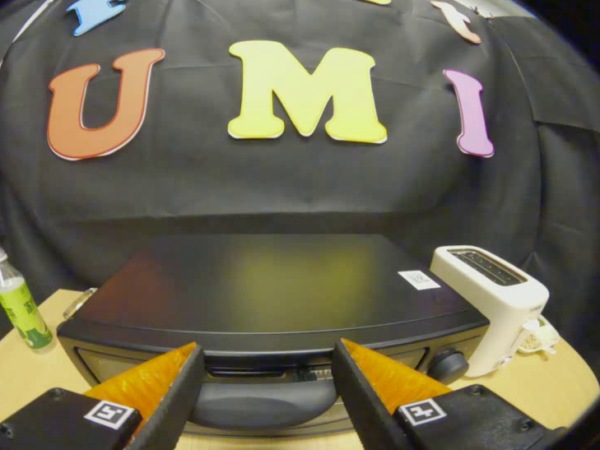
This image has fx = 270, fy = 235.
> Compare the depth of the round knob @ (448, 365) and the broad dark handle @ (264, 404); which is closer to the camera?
broad dark handle
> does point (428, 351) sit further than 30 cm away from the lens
No.
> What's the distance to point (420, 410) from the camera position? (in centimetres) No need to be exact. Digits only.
6
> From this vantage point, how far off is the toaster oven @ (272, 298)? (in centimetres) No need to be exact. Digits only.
19
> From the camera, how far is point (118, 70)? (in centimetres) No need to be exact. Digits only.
41
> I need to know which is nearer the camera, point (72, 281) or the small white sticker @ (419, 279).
small white sticker @ (419, 279)
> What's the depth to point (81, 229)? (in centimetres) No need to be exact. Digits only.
43
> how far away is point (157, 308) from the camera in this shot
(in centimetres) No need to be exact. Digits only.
16
